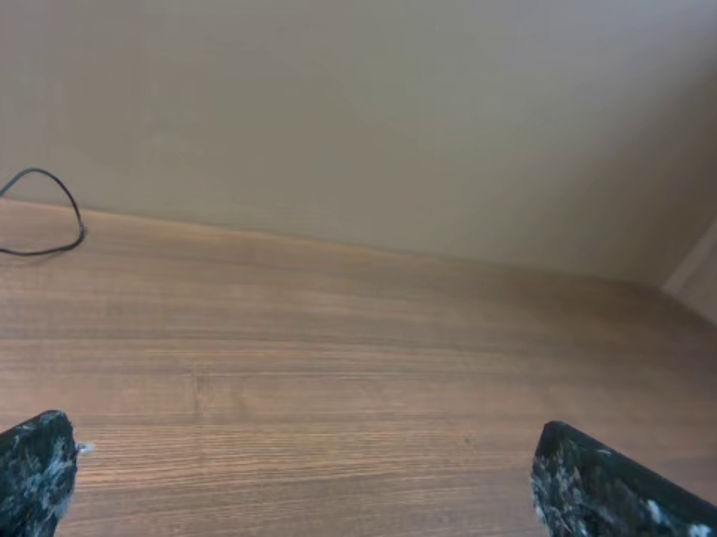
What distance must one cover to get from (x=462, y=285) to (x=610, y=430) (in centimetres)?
26.6

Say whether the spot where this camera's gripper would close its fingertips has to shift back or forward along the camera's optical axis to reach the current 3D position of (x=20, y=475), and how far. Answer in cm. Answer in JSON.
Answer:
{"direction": "back", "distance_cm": 2.2}

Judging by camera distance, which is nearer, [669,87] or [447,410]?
[447,410]

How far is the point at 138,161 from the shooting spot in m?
0.555

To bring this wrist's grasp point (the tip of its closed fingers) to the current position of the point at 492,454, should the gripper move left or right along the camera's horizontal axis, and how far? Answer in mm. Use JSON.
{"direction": "right", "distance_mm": 126}

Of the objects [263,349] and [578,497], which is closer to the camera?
[578,497]

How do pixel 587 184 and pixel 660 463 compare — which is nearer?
pixel 660 463

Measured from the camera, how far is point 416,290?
26.09 inches

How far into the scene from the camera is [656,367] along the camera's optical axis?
0.701 m

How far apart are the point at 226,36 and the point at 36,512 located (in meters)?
0.539

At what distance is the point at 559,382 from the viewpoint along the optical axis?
1.905 feet

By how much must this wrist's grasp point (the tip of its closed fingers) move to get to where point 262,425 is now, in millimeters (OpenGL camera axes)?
(-65, -88, -275)

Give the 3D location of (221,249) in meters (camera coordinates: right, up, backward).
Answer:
(-0.168, 0.023, -0.580)

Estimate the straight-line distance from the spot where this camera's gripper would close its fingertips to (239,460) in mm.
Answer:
272

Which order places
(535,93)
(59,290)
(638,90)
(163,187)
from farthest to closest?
(638,90) → (535,93) → (163,187) → (59,290)

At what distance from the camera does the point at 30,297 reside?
0.397 meters

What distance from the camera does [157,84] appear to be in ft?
1.702

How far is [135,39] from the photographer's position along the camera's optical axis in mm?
488

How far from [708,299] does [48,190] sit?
43.58 inches

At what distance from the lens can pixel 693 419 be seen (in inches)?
24.10

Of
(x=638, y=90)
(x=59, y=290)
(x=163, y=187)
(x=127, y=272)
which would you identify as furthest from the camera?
(x=638, y=90)

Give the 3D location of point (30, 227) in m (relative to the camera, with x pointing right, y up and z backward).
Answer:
(-0.350, 0.044, -0.484)

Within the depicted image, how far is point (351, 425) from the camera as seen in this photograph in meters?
0.404

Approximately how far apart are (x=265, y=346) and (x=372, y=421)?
120mm

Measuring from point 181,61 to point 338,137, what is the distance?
0.210m

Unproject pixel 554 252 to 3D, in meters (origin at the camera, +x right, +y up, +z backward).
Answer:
(0.342, 0.027, -0.885)

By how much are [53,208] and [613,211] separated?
0.862 m
